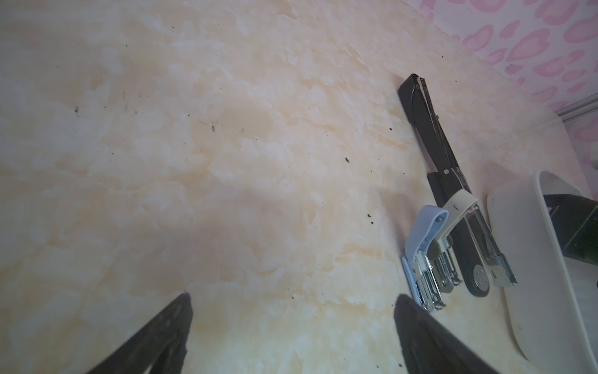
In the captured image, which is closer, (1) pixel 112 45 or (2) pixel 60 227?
(2) pixel 60 227

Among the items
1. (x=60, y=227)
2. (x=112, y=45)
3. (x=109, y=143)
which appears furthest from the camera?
(x=112, y=45)

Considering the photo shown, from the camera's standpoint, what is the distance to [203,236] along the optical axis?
0.533 ft

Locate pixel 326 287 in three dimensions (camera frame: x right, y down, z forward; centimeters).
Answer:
(3.2, 8.5, 18.8)

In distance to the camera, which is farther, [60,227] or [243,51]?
[243,51]

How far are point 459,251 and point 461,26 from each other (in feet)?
1.693

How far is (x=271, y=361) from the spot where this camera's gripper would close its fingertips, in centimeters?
9.5

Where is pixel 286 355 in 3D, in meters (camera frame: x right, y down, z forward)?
(-0.004, 0.121, 0.160)

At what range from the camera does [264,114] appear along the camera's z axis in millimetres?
218

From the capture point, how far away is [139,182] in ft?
0.514

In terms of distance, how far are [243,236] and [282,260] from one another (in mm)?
38

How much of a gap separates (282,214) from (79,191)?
0.146 metres

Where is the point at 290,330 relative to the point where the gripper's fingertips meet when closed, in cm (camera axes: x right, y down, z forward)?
(0.0, 5.7, 7.3)

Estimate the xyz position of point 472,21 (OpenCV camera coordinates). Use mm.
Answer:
(415, -353, 477)

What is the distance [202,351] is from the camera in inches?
5.58

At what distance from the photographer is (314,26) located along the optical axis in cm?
29.2

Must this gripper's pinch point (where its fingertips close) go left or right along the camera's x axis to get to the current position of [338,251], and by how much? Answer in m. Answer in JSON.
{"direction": "right", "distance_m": 0.047}

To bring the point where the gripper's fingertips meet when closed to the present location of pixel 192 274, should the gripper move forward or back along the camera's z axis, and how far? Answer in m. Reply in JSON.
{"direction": "forward", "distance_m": 0.058}

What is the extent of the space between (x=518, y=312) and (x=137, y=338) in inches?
15.38

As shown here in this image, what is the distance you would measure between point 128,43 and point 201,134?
0.099m

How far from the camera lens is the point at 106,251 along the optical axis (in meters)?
0.138

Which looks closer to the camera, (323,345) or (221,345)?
(221,345)

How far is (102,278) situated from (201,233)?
6.2cm

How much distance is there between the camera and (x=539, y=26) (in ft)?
1.534

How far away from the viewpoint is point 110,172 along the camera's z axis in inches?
5.96

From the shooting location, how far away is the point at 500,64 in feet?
1.792

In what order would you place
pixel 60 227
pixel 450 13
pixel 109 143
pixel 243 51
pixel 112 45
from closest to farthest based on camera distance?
pixel 60 227 < pixel 109 143 < pixel 112 45 < pixel 243 51 < pixel 450 13
